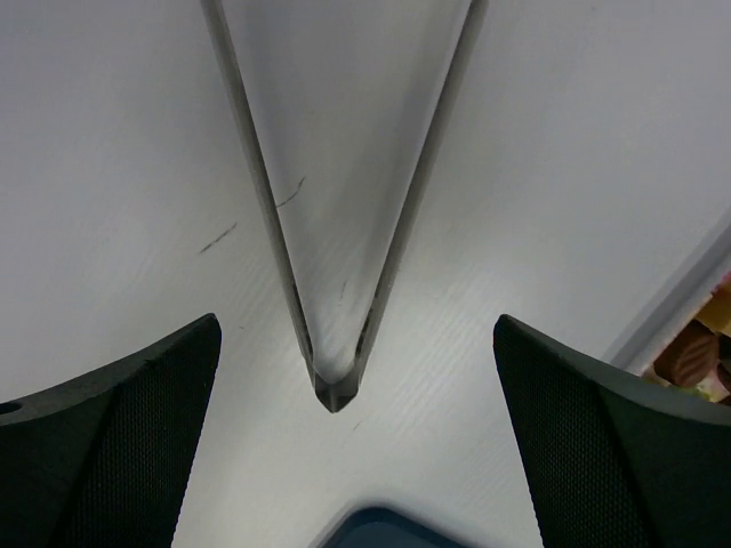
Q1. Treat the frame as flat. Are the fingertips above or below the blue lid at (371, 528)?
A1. above

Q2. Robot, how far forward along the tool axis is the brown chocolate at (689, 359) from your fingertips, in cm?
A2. 3.1

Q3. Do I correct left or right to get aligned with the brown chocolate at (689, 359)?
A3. right

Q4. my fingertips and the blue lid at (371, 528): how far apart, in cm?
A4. 18.2

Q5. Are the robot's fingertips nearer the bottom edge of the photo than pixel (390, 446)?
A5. no

